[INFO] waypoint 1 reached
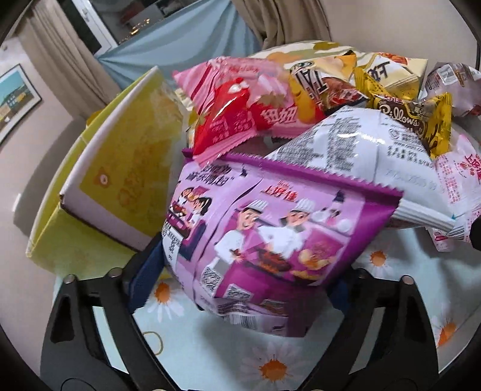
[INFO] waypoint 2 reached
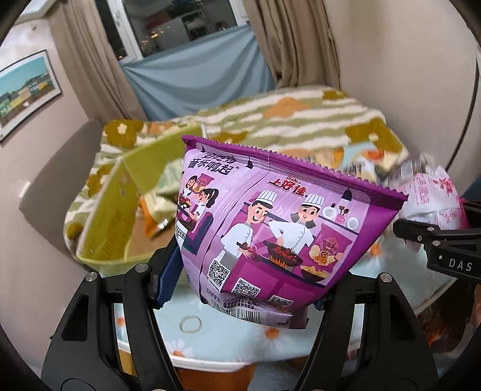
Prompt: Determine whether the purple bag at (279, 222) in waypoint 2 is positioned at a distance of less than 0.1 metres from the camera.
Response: Yes

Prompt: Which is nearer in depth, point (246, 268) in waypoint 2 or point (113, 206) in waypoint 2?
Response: Point (246, 268) in waypoint 2

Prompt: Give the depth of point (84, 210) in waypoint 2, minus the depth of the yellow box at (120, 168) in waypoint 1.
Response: 0.551 metres

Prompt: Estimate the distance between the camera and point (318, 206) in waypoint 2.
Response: 0.061 metres

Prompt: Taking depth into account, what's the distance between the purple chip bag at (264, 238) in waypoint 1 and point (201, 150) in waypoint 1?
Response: 0.066 metres

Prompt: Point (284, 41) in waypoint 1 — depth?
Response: 1.019 metres

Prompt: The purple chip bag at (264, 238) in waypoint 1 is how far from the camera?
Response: 0.070 metres

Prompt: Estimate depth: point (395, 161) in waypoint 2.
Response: 0.243 metres

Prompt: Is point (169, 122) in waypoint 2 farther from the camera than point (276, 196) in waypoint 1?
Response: Yes

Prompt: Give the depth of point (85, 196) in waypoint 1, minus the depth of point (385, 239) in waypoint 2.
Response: -0.147 metres

